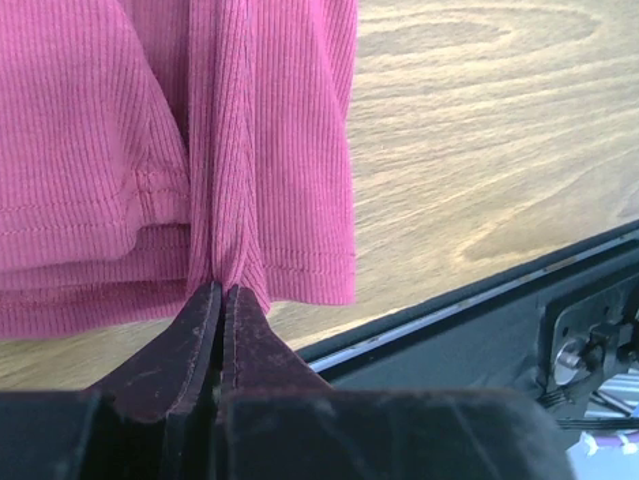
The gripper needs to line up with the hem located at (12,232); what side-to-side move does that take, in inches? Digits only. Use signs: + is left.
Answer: 2.1
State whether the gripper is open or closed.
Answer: The gripper is closed, with its fingertips pinching the cloth.
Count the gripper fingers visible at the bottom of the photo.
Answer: Two fingers
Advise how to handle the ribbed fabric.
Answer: Lift gently, without stretching it
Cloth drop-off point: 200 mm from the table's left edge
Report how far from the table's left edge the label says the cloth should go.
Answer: 200 mm
